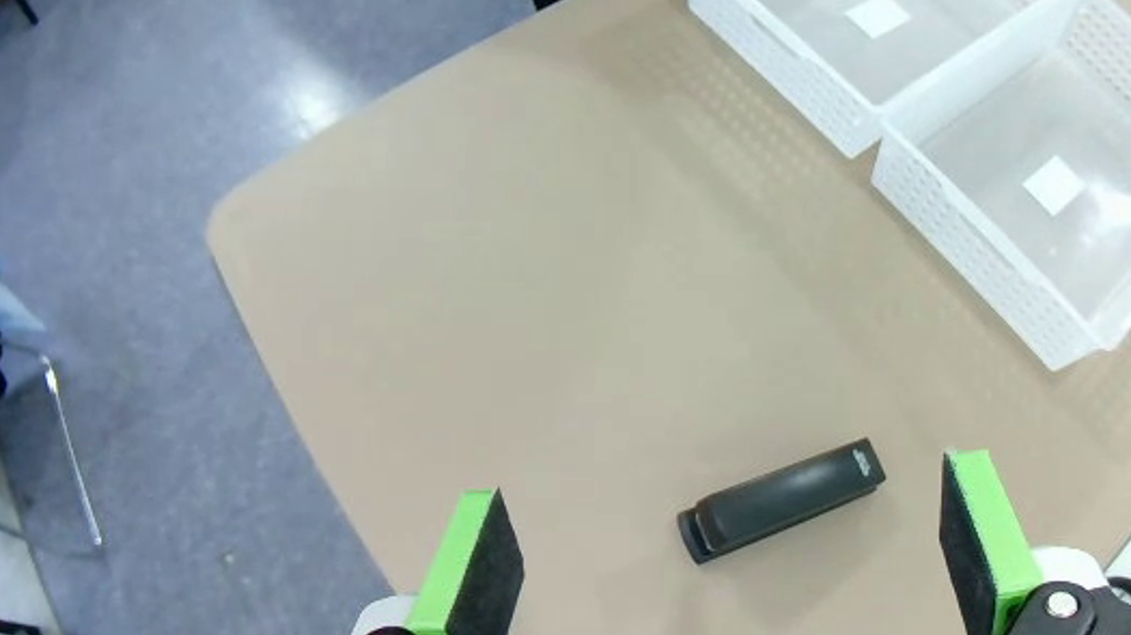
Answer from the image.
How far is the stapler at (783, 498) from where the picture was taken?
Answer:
16.2 inches.
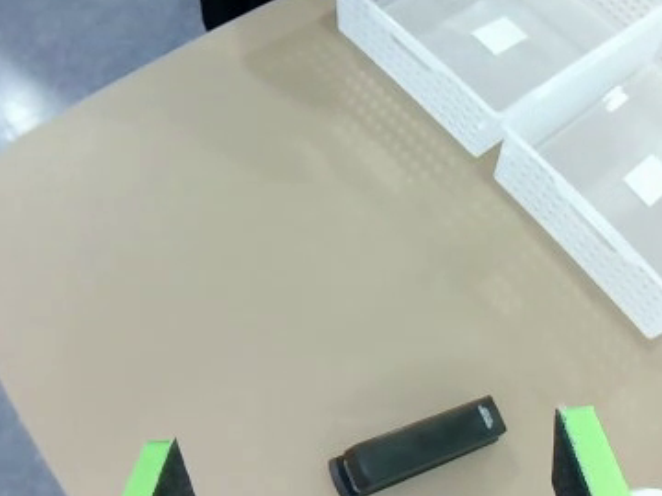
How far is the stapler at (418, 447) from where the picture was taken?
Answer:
16.3 inches.
